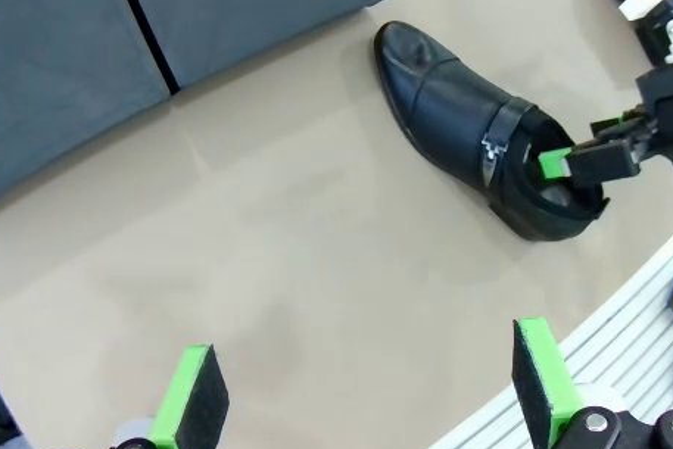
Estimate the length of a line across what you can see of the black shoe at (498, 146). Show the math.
Physical span ≈ 26.2 cm
Endpoints: (374, 43), (589, 222)
Span in the image = √((589 − 374)² + (222 − 43)²) = 280 px
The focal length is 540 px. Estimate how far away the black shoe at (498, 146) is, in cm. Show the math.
Depth = focal length × physical span / span in the image = 540 × 26.2 / 280 = 50.5 cm
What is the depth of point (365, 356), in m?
0.469
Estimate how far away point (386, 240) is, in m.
0.495
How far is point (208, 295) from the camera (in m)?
0.439
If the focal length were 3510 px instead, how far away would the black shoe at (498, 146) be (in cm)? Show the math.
Depth = focal length × physical span / span in the image = 3510 × 26.2 / 280 = 328.4 cm
